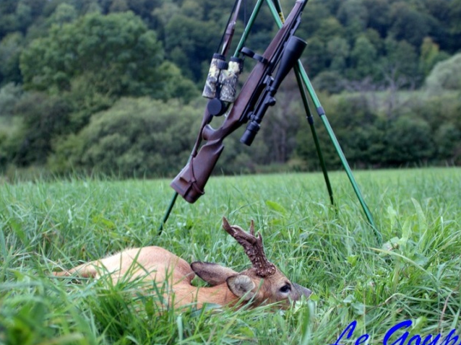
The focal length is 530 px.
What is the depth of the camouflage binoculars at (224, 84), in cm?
329.4
